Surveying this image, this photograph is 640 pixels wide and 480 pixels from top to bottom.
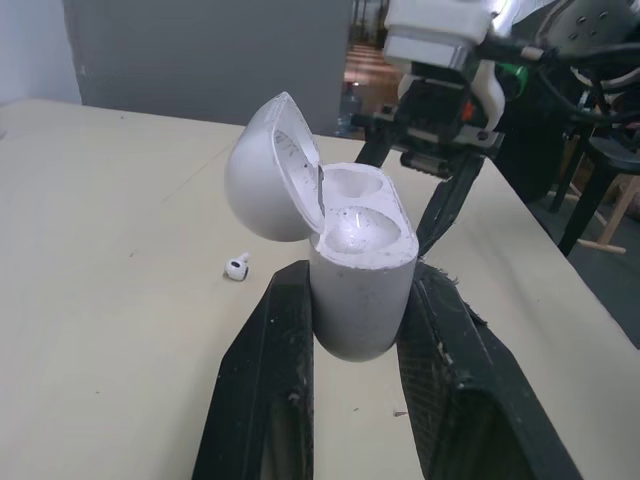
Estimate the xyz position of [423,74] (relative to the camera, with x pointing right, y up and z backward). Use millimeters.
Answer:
(49, 79, -190)

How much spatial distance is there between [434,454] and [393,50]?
6.54 inches

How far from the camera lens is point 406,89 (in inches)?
8.08

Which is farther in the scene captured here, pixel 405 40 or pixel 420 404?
pixel 405 40

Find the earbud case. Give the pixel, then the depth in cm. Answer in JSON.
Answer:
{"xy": [362, 264], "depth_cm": 6.9}

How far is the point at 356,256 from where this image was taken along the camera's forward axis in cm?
7.1

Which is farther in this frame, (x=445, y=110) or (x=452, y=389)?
(x=445, y=110)

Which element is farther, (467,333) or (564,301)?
(564,301)

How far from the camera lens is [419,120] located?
0.20 m

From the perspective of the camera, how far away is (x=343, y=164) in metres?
0.09

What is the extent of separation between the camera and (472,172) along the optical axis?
0.22 metres

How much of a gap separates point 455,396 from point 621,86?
255 millimetres

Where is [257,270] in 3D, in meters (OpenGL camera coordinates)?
(-0.045, -0.022, -0.278)

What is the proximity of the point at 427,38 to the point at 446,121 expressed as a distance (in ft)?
0.14

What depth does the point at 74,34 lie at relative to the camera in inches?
28.32

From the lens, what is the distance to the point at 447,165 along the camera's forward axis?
8.77 inches

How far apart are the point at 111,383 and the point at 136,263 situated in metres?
0.11

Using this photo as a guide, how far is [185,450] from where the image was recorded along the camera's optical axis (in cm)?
16.8
